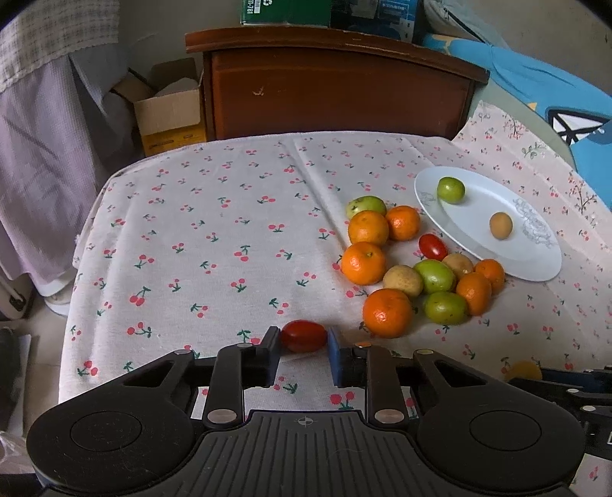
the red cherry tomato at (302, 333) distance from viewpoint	6.1 in.
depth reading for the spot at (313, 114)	14.9 in.
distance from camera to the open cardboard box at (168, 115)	16.5 in.
